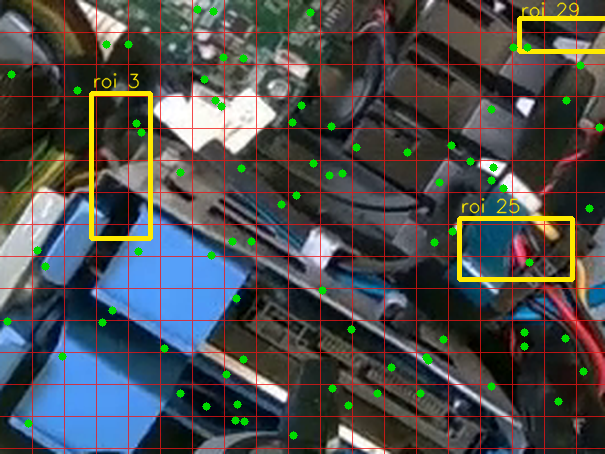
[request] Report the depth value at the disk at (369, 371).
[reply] approx. 20.3 centimetres
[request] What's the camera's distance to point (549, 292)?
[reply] approx. 16.2 centimetres
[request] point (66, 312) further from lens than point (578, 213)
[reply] nope
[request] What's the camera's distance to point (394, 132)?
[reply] approx. 25.8 centimetres
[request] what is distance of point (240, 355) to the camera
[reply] approx. 20.2 centimetres
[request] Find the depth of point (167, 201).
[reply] approx. 19.8 centimetres
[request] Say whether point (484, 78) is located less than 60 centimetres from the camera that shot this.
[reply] yep
